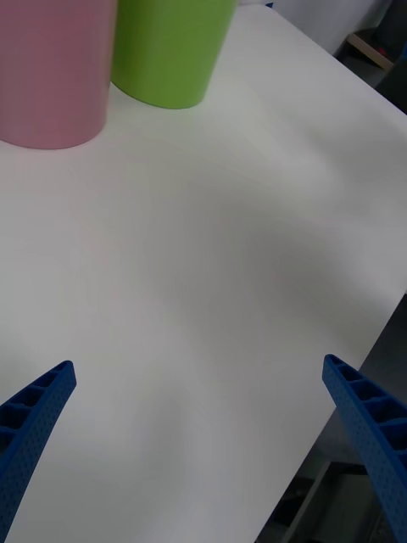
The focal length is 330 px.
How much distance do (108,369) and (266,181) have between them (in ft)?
1.011

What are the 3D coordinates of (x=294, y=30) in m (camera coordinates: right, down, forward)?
(0.210, -0.553, 0.753)

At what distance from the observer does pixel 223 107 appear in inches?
19.73

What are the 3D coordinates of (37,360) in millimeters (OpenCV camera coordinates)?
(-120, 63, 242)

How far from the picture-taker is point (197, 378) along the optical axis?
0.888 ft

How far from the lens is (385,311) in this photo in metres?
0.377

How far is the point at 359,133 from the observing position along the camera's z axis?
593 mm

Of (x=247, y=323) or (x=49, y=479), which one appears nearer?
(x=49, y=479)

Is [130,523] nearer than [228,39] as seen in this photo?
Yes

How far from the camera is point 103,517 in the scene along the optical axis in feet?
0.680

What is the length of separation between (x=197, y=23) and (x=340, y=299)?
0.343m

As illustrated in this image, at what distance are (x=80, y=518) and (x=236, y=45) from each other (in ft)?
2.393

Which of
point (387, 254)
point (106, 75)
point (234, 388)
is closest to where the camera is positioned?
point (234, 388)

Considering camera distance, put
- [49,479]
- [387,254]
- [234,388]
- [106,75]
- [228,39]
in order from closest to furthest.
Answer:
[49,479], [234,388], [106,75], [387,254], [228,39]

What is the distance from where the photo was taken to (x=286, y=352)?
1.015 feet

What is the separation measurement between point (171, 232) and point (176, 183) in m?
0.075

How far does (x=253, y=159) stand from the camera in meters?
0.455

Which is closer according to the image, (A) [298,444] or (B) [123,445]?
(B) [123,445]

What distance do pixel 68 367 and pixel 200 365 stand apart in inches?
5.67

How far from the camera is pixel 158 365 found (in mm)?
266

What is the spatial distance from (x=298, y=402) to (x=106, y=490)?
0.166 meters

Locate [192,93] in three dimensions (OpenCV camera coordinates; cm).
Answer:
(-1.4, -24.3, 44.9)

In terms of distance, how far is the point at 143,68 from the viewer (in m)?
0.403
